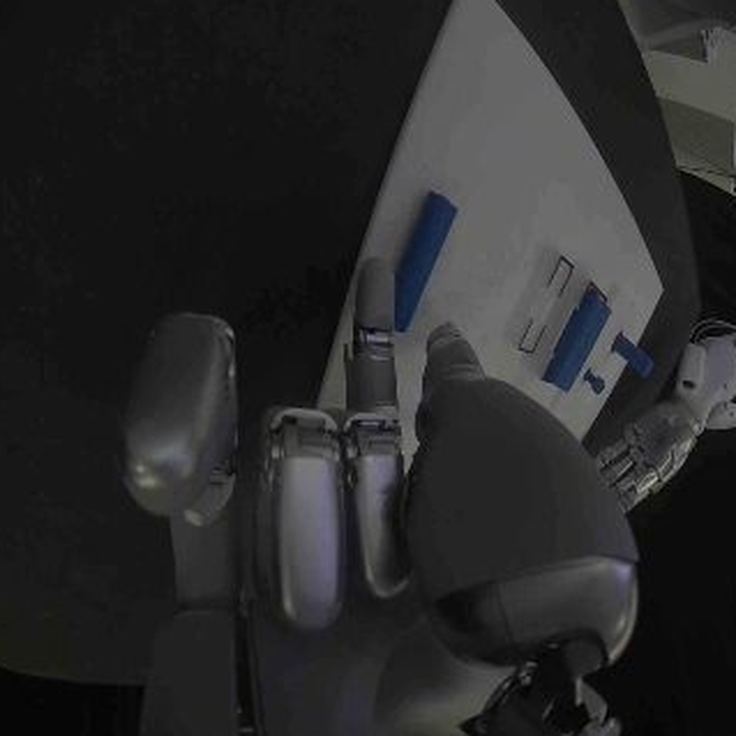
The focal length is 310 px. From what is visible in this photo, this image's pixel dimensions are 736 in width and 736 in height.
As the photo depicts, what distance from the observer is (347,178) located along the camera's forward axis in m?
0.117

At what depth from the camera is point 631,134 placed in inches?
6.12

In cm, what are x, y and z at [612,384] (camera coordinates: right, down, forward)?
(30.8, 1.5, 31.6)

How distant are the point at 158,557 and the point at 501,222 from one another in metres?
0.263

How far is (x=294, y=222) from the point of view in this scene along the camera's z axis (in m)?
0.118

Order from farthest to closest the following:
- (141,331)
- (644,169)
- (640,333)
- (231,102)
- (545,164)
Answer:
(640,333), (644,169), (545,164), (141,331), (231,102)

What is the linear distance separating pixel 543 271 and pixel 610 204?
8.3 cm

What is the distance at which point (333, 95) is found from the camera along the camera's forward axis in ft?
0.331

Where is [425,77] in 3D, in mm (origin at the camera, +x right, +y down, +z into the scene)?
(21, -96, 105)

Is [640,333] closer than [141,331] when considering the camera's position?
No

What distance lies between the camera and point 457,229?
14.2 centimetres

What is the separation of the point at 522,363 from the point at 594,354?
10.4 cm

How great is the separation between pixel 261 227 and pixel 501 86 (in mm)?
120

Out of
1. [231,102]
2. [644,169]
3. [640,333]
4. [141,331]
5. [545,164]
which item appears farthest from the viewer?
[640,333]

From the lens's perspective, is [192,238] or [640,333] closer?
[192,238]

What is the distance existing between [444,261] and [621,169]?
6.75 inches

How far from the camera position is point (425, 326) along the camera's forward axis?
161 millimetres

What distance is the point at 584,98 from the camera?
0.431 ft

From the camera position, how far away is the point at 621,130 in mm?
151

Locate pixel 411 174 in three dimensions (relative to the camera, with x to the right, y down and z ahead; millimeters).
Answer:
(17, -66, 122)

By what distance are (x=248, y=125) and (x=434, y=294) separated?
0.346 ft

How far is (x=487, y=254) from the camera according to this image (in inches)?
6.14

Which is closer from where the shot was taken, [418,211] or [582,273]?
[418,211]
